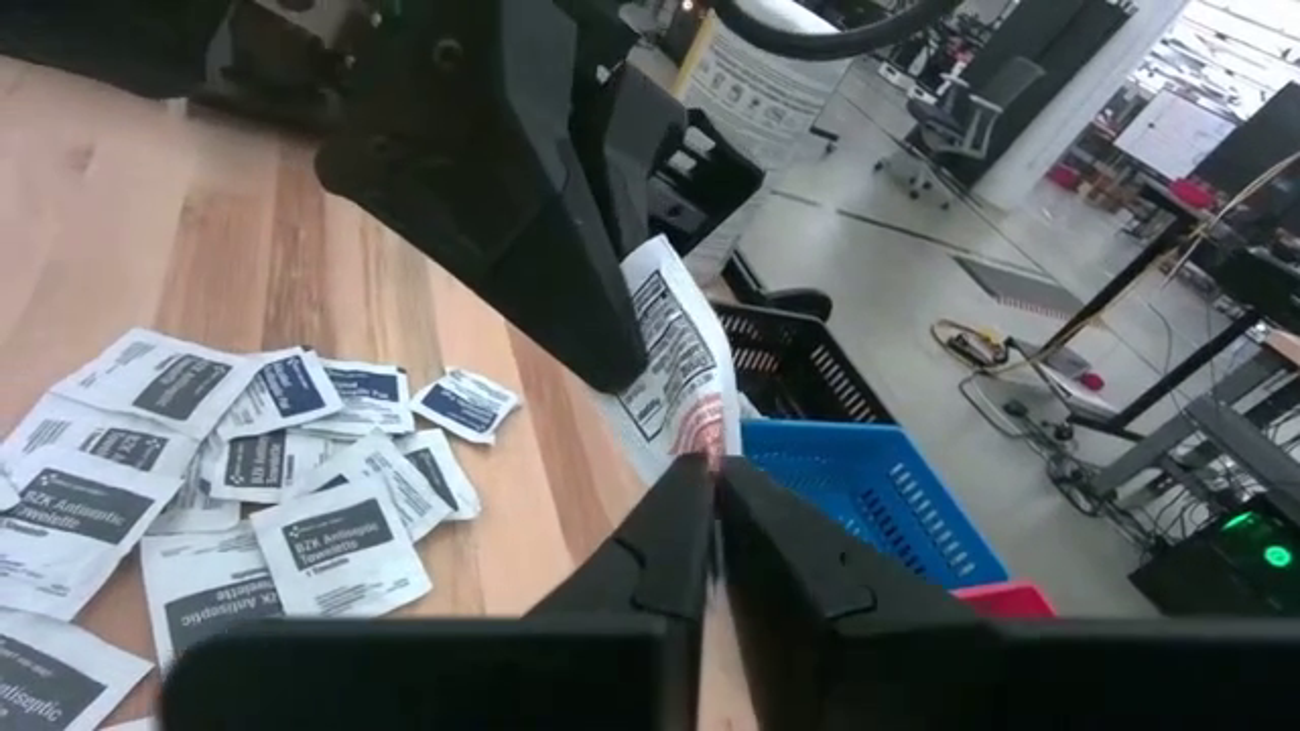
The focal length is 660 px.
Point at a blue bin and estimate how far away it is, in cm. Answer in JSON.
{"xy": [850, 466], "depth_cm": 42.1}
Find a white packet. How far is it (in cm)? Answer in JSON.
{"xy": [165, 378], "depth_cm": 27.9}
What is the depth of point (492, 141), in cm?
12.2
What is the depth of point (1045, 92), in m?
4.46
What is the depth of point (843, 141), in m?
5.04
